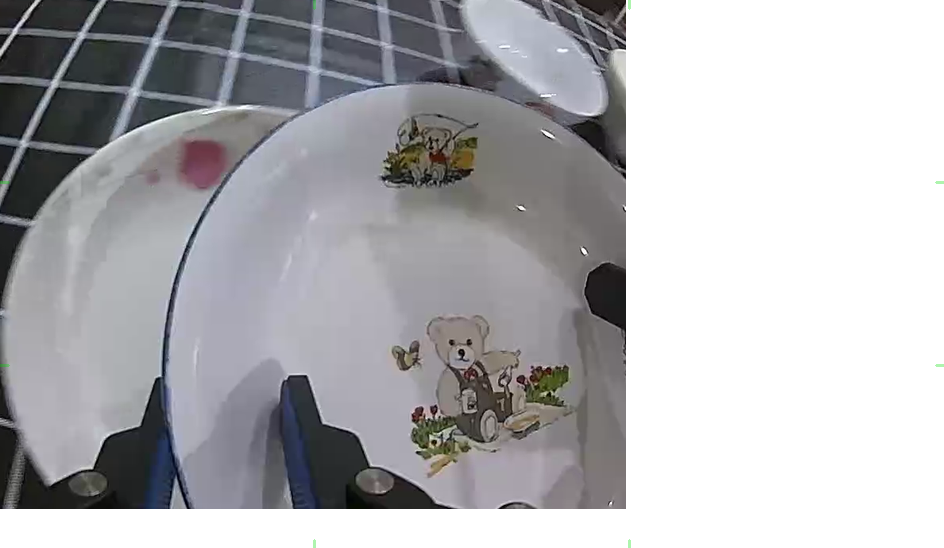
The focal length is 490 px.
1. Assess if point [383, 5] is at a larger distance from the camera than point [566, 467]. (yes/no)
Yes
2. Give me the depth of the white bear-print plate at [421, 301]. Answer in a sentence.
Looking through the camera, the white bear-print plate at [421, 301] is about 0.156 meters away.
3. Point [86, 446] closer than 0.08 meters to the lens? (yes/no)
No
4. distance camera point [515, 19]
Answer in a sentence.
Relative to the camera, point [515, 19] sits at a depth of 0.309 meters.
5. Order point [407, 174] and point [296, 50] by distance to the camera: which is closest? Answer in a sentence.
Of point [407, 174] and point [296, 50], nearest the camera position is point [407, 174].
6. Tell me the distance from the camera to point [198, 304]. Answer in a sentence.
The distance from the camera to point [198, 304] comes out to 0.108 meters.
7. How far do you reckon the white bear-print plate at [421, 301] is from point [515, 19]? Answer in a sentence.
distance from the white bear-print plate at [421, 301] to point [515, 19] is roughly 0.268 meters
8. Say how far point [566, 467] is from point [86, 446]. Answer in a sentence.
In the real scene, point [566, 467] and point [86, 446] are separated by 0.166 meters, point to point.
